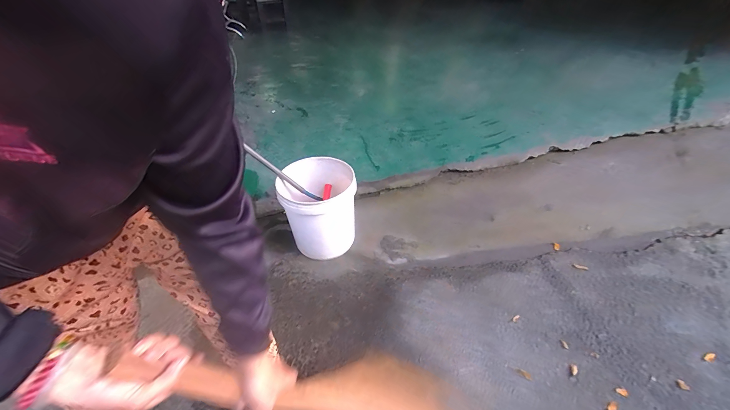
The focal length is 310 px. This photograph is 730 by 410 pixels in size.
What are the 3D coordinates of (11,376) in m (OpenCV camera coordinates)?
(-0.344, 0.166, 0.298)

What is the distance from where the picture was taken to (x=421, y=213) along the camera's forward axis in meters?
1.504

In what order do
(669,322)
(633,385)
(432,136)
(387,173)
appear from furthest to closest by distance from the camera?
(432,136), (387,173), (669,322), (633,385)

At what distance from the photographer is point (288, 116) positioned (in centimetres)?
212.5

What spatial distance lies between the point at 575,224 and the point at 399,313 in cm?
95.7

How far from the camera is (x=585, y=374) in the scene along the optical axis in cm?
94.1

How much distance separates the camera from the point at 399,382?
31.40 inches

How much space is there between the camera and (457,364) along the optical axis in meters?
0.975

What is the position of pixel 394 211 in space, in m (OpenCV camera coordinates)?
(0.144, 0.031, 1.499)

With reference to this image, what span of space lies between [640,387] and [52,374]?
1.327m

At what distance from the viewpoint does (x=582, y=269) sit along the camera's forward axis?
4.026 ft

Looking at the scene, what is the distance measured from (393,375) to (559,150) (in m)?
1.707

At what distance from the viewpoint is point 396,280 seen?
1.237 meters

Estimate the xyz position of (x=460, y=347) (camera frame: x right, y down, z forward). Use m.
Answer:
(0.317, 0.472, 1.015)

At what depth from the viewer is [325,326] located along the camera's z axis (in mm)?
1101

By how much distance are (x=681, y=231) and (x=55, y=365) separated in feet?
6.686

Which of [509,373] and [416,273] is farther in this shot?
[416,273]

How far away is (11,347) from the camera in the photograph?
0.308 m

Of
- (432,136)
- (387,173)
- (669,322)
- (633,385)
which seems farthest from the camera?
(432,136)

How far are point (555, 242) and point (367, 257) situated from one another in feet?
2.725

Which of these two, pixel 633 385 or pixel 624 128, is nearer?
pixel 633 385

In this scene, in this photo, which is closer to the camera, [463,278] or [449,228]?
[463,278]

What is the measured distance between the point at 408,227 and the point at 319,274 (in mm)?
464
